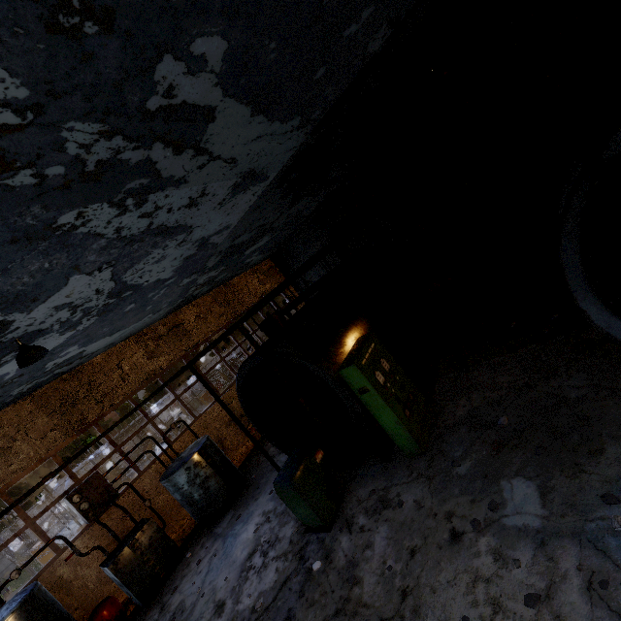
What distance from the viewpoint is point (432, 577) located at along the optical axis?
4.35 meters

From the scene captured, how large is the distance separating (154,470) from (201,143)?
10989 millimetres

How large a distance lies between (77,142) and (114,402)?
10421 mm

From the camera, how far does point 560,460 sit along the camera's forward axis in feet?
14.8

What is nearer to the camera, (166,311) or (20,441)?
(20,441)

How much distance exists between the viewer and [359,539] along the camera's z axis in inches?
226

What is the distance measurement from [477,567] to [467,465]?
1667 millimetres

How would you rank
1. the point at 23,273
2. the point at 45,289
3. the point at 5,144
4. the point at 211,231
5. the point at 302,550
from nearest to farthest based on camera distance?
the point at 5,144
the point at 23,273
the point at 45,289
the point at 302,550
the point at 211,231

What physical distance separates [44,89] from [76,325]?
6.35m

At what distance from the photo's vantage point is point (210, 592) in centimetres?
734

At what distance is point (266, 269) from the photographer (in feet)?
64.9

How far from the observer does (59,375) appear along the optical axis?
10133mm

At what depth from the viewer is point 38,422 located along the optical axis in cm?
952

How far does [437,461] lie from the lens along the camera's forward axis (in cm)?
606

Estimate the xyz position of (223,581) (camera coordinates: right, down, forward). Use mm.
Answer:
(-2052, 6407, 7336)

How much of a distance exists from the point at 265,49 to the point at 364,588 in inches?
308

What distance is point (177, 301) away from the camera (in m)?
12.7

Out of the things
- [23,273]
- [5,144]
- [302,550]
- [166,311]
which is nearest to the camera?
[5,144]

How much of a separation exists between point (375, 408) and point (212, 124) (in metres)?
5.79

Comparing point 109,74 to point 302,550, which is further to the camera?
point 302,550

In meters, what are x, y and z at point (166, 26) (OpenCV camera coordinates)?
(-1.30, -2.55, 2.79)

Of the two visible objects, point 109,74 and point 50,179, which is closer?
point 109,74

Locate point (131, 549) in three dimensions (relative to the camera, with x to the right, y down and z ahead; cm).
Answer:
(-510, 681, 884)
